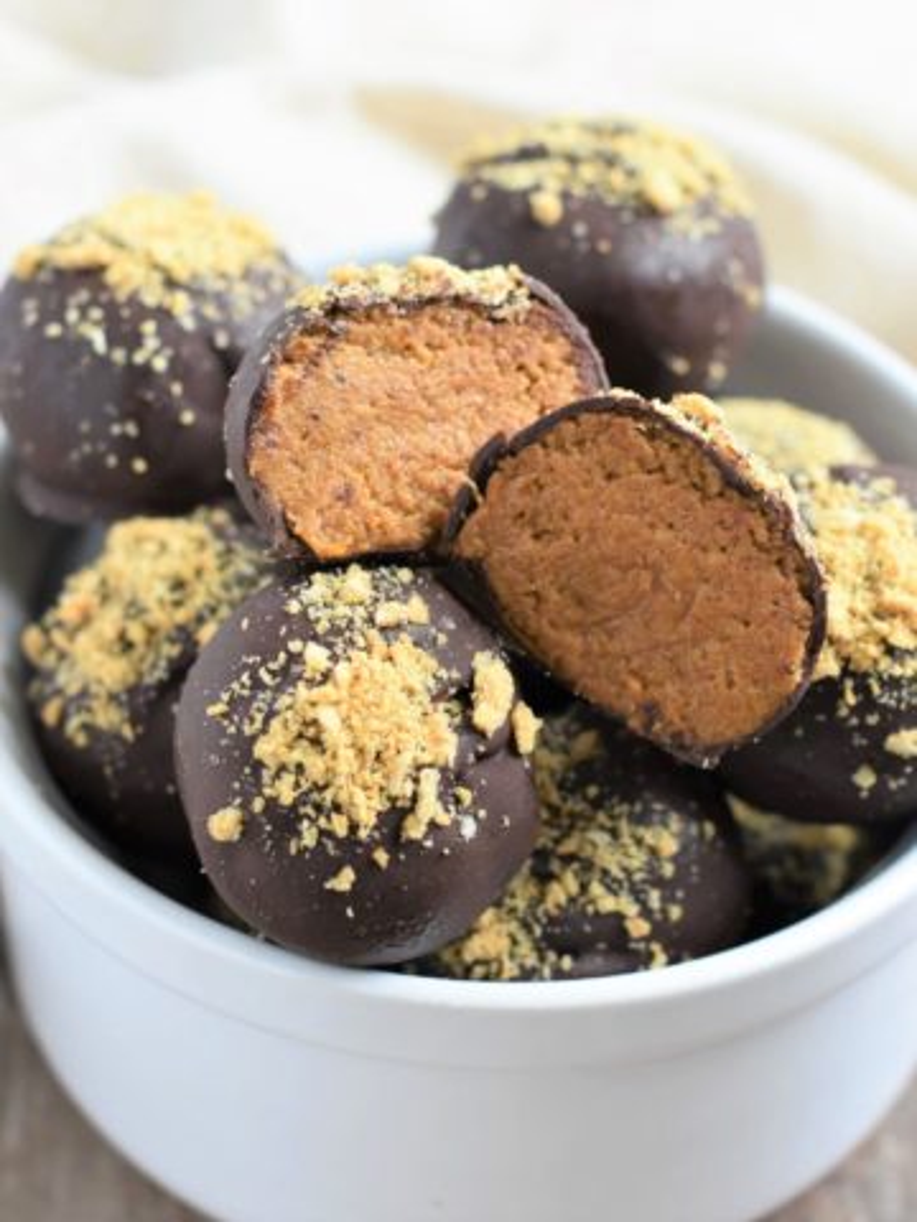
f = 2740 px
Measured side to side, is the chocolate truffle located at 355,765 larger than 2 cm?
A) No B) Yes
B) Yes
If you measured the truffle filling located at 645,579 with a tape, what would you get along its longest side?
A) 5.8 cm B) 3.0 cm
B) 3.0 cm
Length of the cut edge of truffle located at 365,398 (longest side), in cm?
3.1 cm
